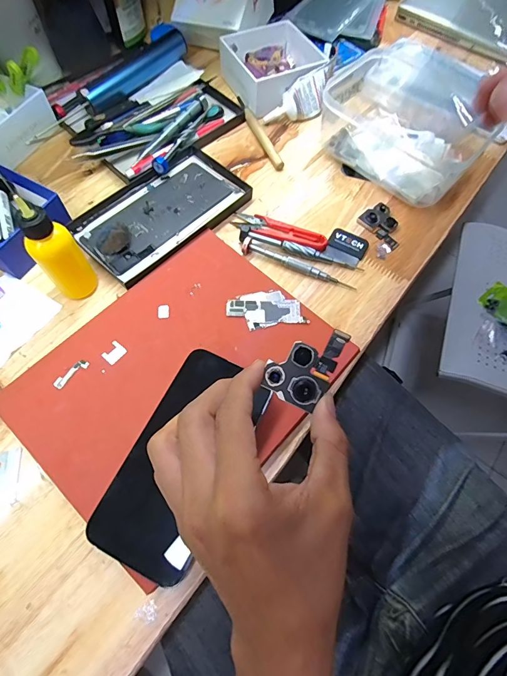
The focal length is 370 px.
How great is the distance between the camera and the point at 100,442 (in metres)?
0.29

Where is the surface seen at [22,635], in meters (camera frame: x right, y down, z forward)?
(-0.153, 0.196, 0.242)

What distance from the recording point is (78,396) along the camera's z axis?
0.995 ft

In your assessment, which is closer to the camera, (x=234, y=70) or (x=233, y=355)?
(x=233, y=355)

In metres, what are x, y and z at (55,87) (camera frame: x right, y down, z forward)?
(-0.242, -0.306, 0.449)

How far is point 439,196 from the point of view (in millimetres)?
407

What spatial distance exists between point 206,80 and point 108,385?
0.40 m

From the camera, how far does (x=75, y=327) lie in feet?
1.10

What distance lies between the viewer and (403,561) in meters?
0.40

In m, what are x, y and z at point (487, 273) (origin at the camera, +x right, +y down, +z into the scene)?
(0.469, -0.130, 0.737)

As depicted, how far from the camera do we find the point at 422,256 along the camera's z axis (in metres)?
0.39

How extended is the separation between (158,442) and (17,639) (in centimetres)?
18.0

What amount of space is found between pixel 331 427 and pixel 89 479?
7.47 inches

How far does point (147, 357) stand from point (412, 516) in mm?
340

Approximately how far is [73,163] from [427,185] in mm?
396

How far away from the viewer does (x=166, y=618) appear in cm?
24.8

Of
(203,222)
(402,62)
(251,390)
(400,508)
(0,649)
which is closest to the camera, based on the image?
(251,390)

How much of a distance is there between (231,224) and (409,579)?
1.339 feet

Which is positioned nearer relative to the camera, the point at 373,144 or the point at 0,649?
the point at 0,649

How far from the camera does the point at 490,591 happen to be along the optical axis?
0.34m

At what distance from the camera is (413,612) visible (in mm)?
343

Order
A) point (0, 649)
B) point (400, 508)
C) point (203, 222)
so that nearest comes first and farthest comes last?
point (0, 649) < point (203, 222) < point (400, 508)

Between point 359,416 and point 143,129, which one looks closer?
point 143,129
